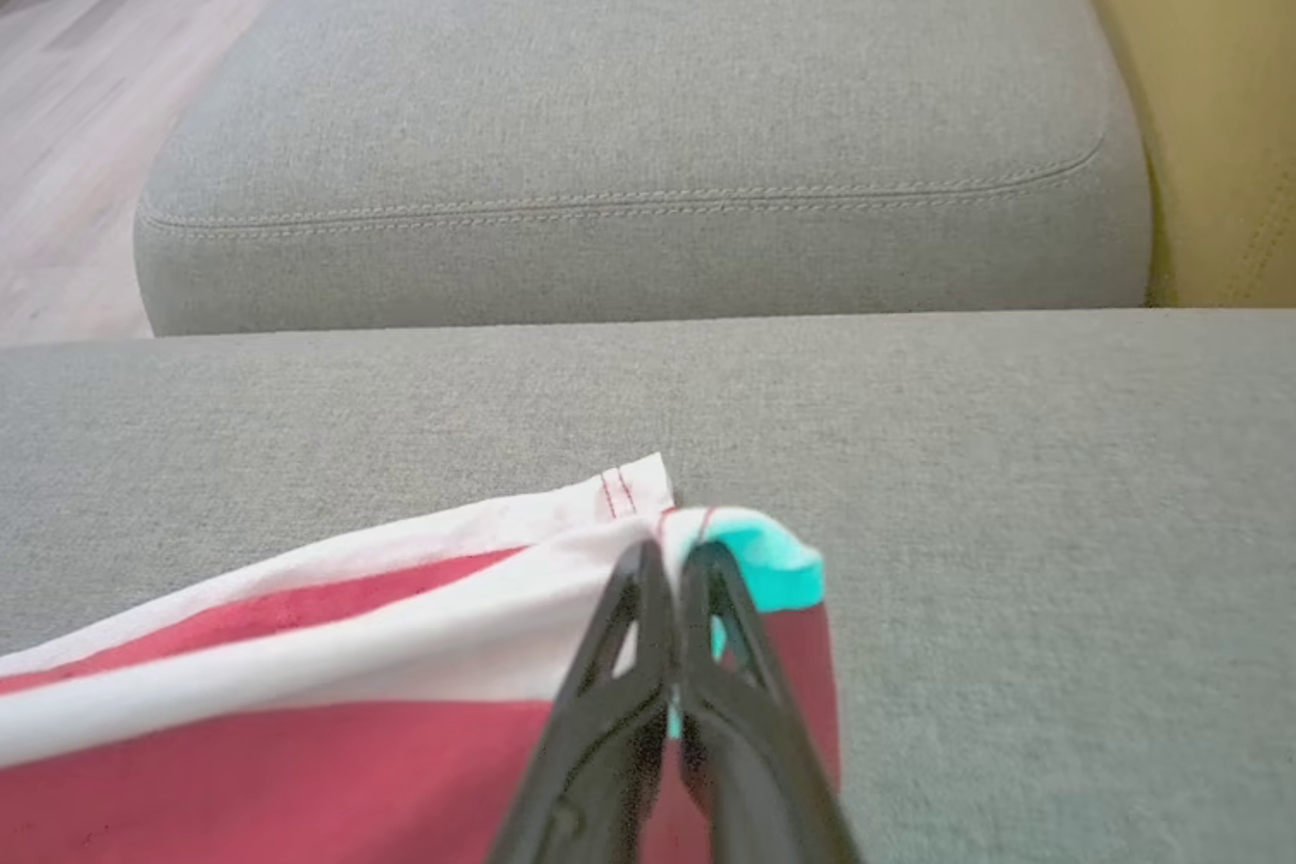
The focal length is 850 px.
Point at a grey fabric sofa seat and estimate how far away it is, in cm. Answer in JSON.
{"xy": [672, 71], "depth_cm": 42.2}
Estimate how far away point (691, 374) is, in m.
0.264
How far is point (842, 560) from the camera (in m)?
0.209
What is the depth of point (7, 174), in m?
1.262
